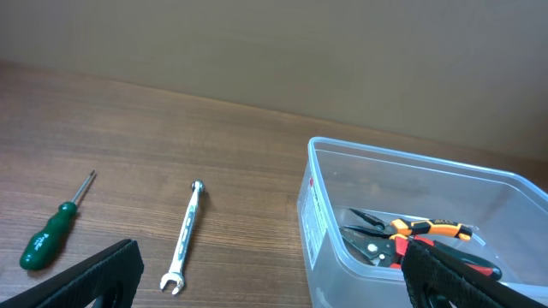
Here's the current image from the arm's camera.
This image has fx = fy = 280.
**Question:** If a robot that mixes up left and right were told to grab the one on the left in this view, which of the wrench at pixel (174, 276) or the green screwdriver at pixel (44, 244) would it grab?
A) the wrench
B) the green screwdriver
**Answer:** A

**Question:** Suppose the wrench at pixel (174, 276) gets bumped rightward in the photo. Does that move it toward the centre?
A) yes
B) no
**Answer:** A

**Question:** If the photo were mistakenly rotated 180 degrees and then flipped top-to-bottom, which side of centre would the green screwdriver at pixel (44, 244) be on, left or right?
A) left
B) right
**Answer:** B

